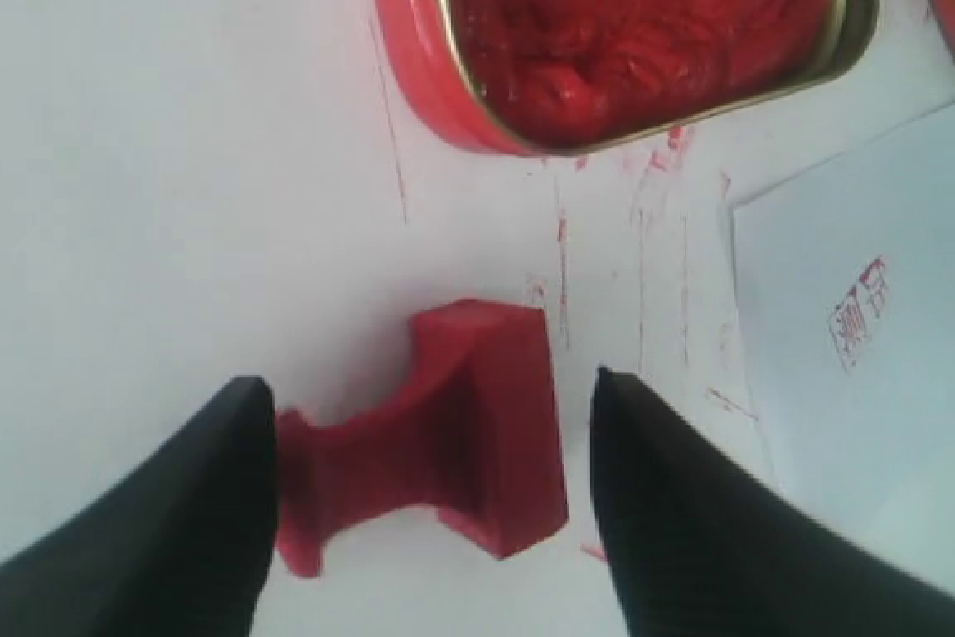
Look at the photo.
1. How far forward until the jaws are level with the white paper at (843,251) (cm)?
11.5 cm
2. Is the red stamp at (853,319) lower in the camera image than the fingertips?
no
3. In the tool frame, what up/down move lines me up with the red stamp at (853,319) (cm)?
3.9 cm down
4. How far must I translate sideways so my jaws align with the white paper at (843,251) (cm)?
11.8 cm to the right
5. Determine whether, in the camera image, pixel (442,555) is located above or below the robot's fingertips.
below
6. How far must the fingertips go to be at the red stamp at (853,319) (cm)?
17.0 cm
